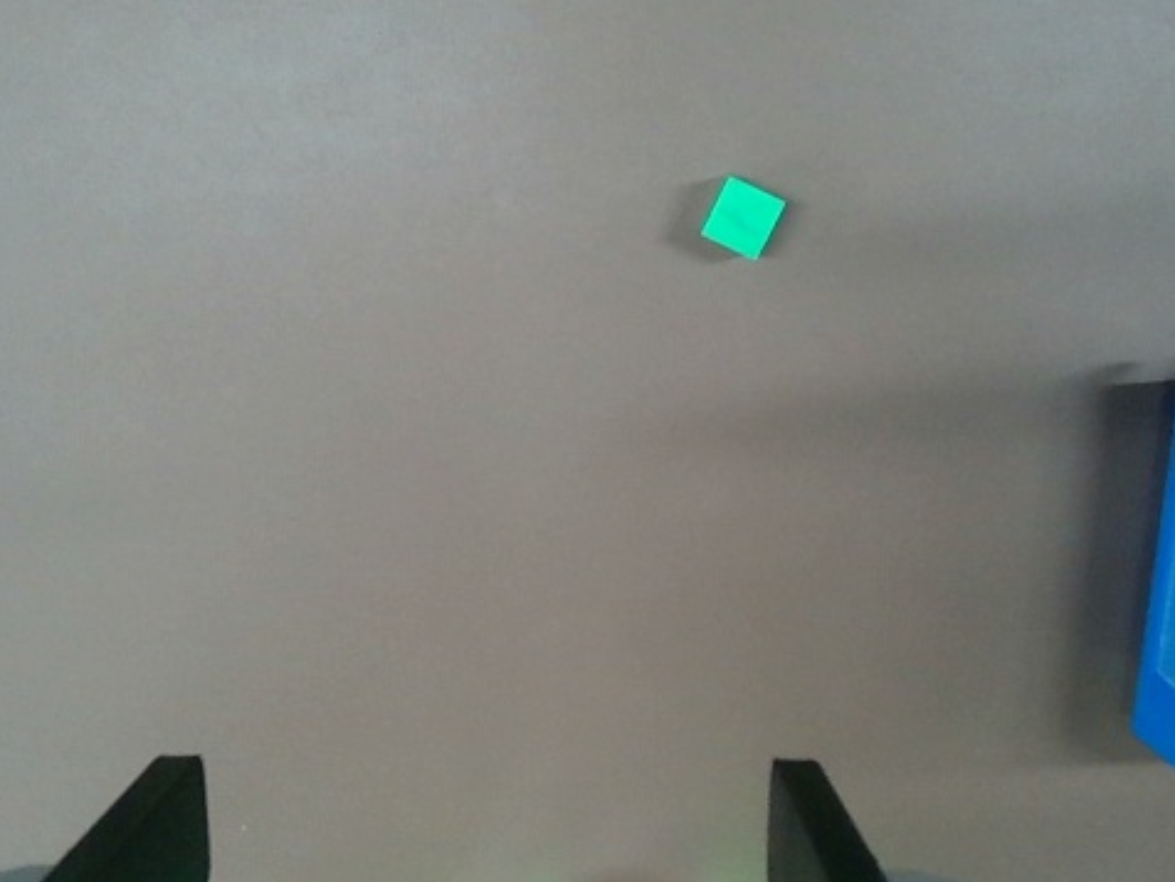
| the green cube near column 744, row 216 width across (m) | 0.037 |
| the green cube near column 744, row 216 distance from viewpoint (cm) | 55.1 |
